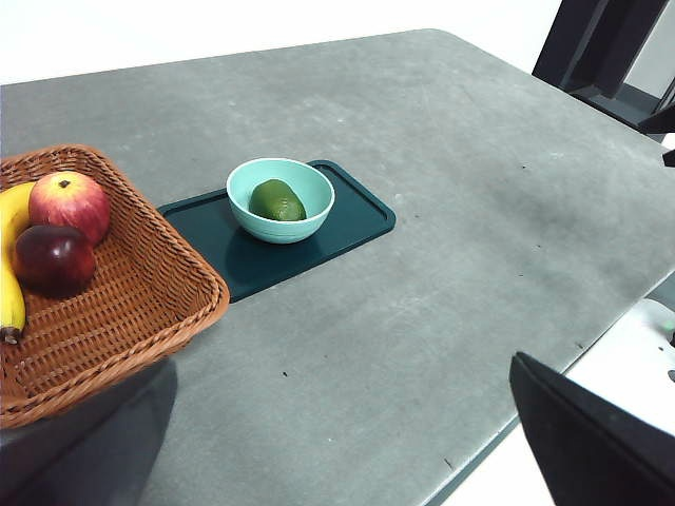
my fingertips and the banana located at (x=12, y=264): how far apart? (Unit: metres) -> 0.412 m
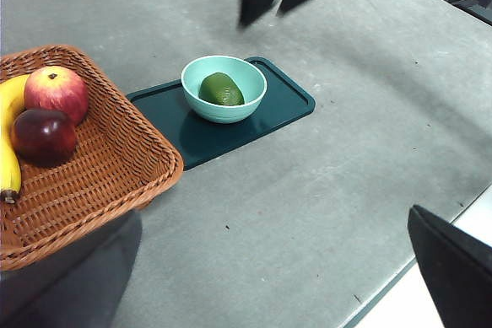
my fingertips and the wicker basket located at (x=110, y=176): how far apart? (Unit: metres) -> 0.377 m
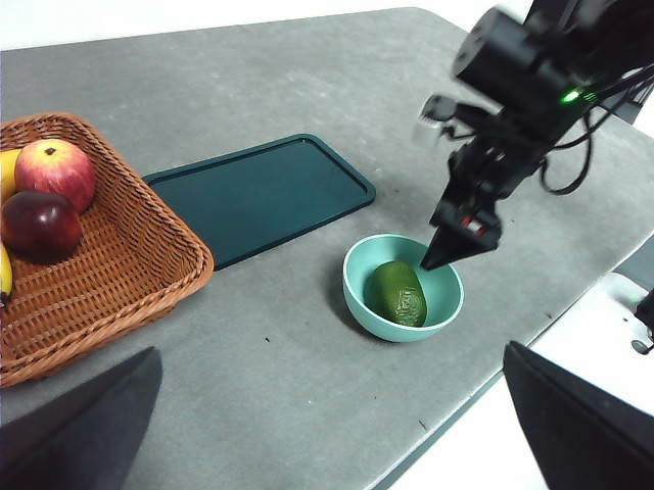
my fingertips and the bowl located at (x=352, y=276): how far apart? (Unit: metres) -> 0.356 m
